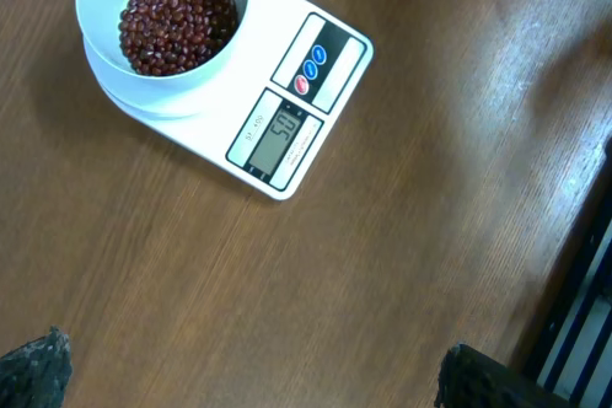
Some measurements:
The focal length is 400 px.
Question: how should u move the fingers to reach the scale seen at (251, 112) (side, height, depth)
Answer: It needs 0.8 cm left, 1.0 cm up and 25.7 cm forward.

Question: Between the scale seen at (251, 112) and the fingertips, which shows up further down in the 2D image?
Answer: In the 2D image, the fingertips appear further down.

